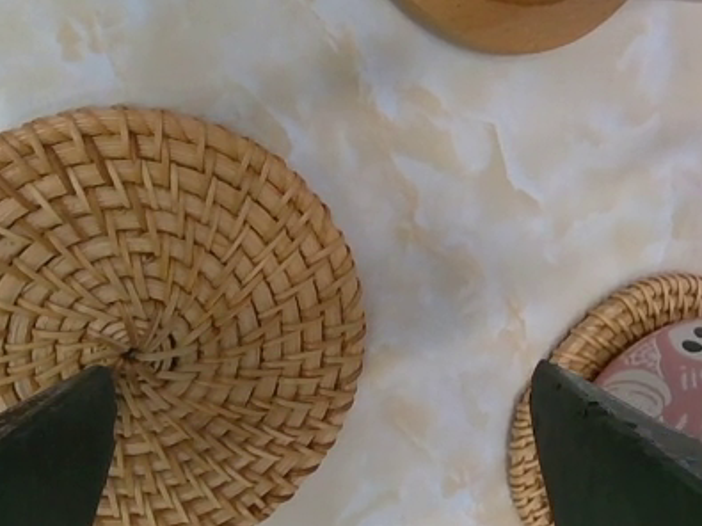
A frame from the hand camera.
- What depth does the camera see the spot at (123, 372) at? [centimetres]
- 15.1 cm
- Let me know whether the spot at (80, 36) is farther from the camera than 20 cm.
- no
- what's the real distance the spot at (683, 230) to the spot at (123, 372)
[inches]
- 6.4 in
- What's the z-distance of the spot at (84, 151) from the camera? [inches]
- 5.4 in
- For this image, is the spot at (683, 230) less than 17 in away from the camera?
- yes
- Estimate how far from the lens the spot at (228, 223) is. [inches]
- 6.0 in
